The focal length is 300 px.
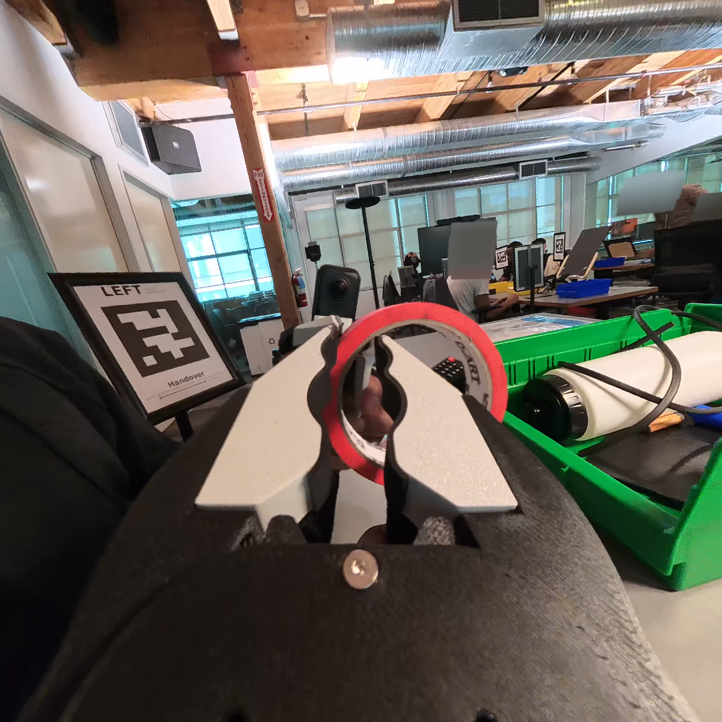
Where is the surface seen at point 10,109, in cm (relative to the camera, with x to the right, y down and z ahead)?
(-218.4, -156.9, 188.8)

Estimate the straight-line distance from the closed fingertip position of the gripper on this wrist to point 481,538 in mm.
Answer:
109

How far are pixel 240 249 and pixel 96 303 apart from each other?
4861mm

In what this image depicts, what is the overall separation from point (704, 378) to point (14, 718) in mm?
536

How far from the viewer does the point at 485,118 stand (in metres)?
4.17

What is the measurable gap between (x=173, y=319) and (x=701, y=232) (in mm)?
4047

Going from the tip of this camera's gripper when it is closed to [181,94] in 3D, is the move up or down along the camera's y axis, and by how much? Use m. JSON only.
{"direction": "up", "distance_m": 2.448}

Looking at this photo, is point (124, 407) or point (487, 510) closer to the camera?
point (487, 510)

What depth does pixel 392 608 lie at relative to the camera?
0.153ft

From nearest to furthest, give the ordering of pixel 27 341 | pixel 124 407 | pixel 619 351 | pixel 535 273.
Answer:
1. pixel 27 341
2. pixel 619 351
3. pixel 124 407
4. pixel 535 273

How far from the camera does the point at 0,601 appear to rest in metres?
0.17

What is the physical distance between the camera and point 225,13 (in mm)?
2235

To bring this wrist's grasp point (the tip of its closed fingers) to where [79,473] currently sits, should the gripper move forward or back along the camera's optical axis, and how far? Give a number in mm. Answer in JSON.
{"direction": "forward", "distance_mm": 88}

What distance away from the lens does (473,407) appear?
0.299 feet

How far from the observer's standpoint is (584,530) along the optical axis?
0.06 m

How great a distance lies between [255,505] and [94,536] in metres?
0.26

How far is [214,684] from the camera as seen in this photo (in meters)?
0.04

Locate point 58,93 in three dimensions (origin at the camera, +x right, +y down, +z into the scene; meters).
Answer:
(-2.255, -1.989, 2.255)

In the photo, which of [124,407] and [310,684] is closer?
[310,684]

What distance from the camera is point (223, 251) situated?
4838mm

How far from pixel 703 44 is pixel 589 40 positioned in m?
1.25

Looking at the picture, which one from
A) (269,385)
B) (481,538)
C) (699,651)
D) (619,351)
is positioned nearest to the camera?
(481,538)

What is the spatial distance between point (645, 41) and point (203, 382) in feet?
13.78

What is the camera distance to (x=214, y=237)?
476.0 centimetres

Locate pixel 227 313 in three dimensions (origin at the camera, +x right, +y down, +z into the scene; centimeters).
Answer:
(-200.7, -72.0, 454.9)

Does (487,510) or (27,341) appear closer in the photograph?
(487,510)

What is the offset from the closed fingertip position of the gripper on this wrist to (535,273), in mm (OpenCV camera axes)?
(1269, -618, 2049)
